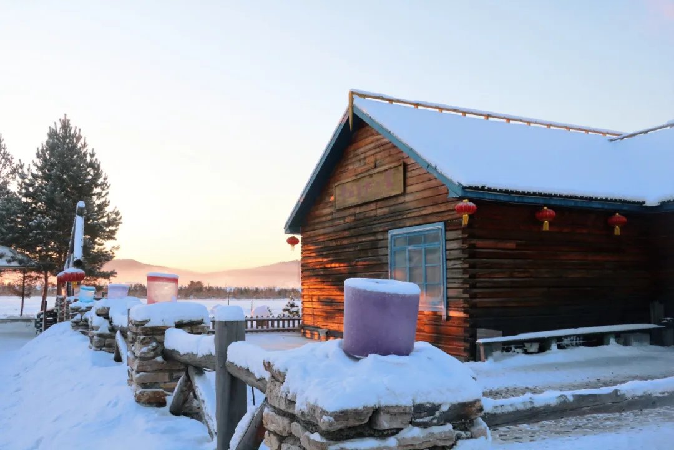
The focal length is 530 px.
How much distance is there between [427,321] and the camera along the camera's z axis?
1095 cm

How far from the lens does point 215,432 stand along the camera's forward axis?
16.2 ft

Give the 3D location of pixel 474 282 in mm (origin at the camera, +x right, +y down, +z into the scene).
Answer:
(2611, 1083, 9961)

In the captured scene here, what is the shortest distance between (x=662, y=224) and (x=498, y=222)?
4923mm

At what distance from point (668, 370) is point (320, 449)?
8386mm

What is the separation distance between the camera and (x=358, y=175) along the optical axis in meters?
13.5

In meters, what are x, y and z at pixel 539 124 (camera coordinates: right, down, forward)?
(6.01, -2.99, 15.59)

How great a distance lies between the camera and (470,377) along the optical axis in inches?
113

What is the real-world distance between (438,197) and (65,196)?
29.5 metres

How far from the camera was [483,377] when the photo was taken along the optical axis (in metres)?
8.32

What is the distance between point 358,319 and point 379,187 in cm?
968

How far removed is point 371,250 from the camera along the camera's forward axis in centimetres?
1284

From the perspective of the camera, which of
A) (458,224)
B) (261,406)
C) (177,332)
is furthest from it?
(458,224)

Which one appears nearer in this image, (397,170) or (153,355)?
(153,355)

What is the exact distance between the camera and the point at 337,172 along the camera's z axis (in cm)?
1445

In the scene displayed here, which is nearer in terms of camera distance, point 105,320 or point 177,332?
point 177,332

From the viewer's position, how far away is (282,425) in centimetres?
303

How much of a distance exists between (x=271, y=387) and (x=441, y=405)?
108 centimetres

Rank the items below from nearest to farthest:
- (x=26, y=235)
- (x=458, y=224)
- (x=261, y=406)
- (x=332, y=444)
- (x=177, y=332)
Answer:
(x=332, y=444), (x=261, y=406), (x=177, y=332), (x=458, y=224), (x=26, y=235)

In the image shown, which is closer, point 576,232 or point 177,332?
point 177,332

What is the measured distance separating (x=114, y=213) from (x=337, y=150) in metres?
25.6

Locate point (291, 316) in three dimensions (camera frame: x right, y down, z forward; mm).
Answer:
(-1784, 3605, 20703)

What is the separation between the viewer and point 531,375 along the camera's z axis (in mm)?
8508
